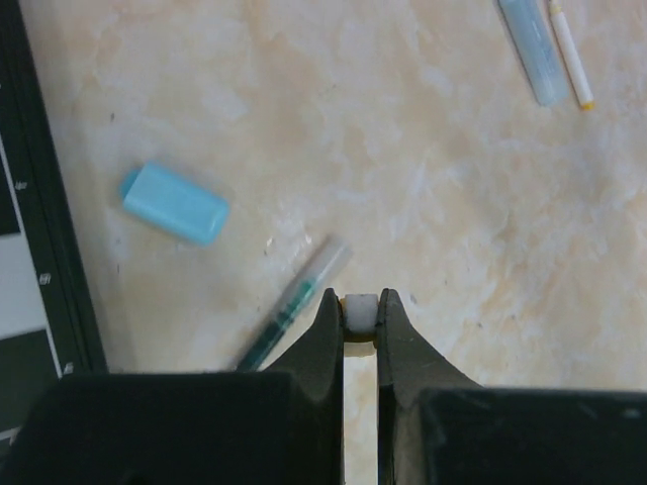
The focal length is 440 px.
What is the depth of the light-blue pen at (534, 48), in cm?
29.8
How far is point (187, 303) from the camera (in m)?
0.206
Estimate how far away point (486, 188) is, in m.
0.287
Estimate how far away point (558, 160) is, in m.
0.317
